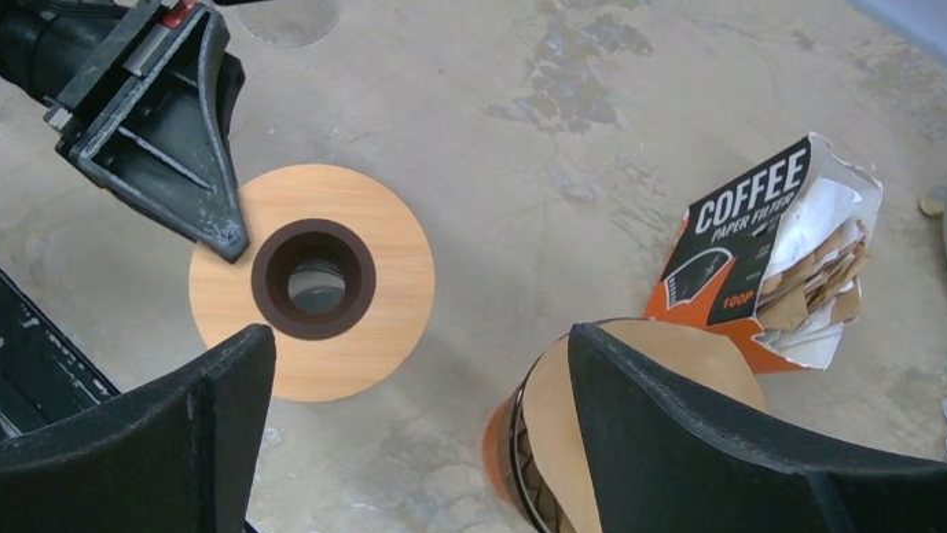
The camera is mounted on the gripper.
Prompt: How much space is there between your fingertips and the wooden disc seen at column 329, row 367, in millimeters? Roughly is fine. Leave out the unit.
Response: 147

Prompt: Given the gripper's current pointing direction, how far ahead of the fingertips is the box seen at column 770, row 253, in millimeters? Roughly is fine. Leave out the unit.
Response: 142

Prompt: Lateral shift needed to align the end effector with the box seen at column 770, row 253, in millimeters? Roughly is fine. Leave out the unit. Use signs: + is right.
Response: +200

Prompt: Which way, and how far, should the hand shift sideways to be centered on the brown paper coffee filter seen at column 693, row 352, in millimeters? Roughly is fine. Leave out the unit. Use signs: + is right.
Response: +111

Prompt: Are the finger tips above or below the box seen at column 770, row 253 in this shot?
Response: below

